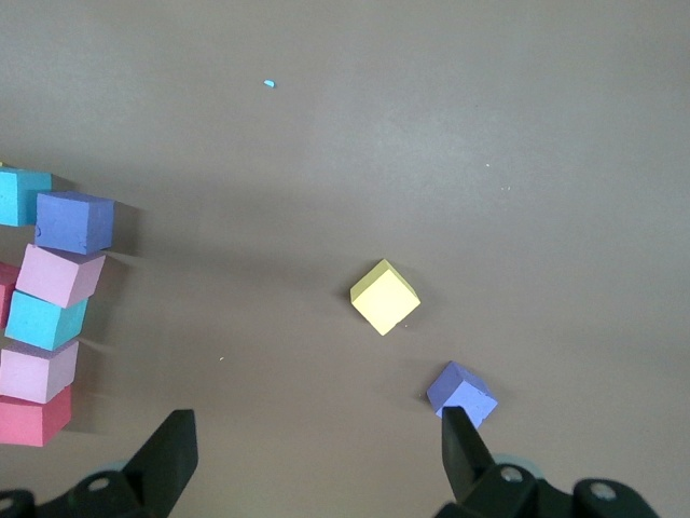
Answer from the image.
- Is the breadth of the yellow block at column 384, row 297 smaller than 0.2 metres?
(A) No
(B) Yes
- B
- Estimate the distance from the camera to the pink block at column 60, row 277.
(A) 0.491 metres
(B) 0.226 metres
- A
